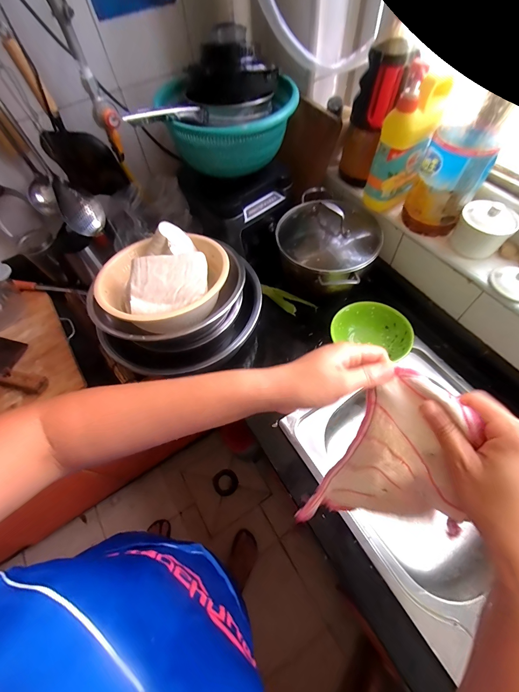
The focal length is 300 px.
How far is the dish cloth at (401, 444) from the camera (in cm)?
29.4
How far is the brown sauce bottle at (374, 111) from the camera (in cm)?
63.1
